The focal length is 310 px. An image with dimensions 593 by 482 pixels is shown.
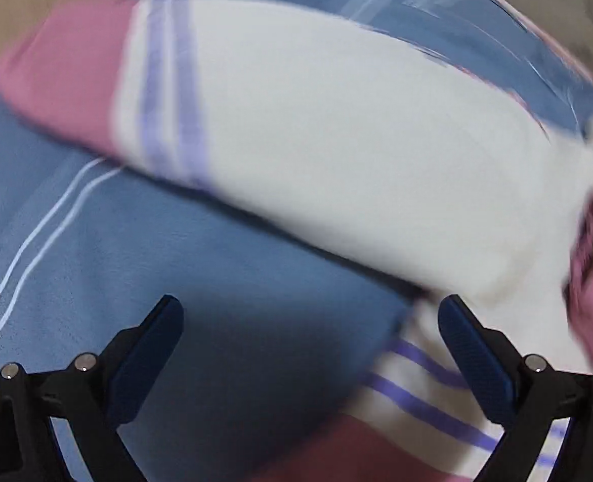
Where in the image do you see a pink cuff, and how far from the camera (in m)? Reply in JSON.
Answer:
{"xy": [66, 75], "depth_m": 0.152}

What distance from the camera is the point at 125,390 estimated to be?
0.228 ft

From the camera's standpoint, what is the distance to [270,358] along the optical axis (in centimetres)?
13.0

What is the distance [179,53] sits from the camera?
6.66 inches

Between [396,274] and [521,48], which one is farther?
[521,48]

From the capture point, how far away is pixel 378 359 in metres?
0.130

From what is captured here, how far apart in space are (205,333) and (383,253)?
0.087 m

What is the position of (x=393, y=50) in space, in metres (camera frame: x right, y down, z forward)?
(0.074, -0.145, 0.199)

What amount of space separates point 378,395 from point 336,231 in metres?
0.074

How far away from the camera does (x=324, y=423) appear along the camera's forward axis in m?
0.120

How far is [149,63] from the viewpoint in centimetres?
16.2

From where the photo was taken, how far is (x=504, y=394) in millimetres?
61

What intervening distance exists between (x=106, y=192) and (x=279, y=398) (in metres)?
0.136

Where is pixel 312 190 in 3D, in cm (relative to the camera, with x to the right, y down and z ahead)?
(0.7, -2.2, 13.4)

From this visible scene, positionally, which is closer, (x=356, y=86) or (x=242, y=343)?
(x=242, y=343)

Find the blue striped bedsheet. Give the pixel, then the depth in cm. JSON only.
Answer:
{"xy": [117, 242], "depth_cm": 14.0}

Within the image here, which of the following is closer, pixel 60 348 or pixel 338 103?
pixel 60 348

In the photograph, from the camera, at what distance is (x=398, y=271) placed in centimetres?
13.5

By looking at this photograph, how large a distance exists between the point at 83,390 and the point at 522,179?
0.844 ft
